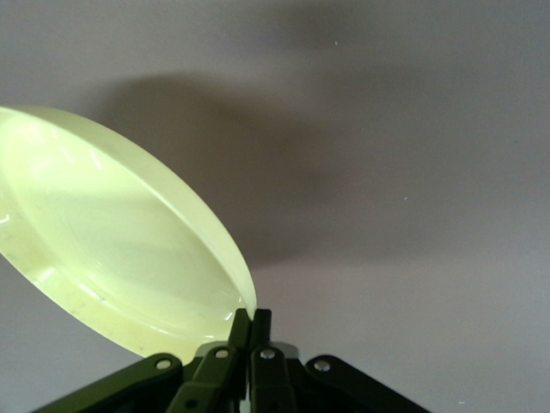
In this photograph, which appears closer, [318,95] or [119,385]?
[119,385]

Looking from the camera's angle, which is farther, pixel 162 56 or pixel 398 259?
pixel 398 259

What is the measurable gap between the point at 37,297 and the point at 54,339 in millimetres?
80

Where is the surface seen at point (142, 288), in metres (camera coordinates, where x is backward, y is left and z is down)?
(-0.193, 0.079, 0.047)

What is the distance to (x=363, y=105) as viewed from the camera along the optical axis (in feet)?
0.762

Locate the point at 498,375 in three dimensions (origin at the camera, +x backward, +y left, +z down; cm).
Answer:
(-39.7, -26.6, 20.2)

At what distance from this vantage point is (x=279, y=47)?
0.214m

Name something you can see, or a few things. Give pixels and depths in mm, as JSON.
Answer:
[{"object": "yellow plate", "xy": [111, 249], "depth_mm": 177}]

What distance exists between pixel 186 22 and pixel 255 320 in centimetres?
18.5

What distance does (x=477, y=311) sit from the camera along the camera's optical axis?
33.9 cm

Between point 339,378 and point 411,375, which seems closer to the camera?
point 339,378

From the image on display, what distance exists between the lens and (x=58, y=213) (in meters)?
0.171

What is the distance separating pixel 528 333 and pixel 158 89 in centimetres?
43.1

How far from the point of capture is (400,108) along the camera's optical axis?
23.2 cm

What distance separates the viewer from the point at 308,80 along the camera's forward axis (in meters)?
0.225

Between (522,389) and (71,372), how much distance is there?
0.591 m

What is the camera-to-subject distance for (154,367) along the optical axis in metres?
0.107

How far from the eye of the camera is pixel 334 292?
338 millimetres
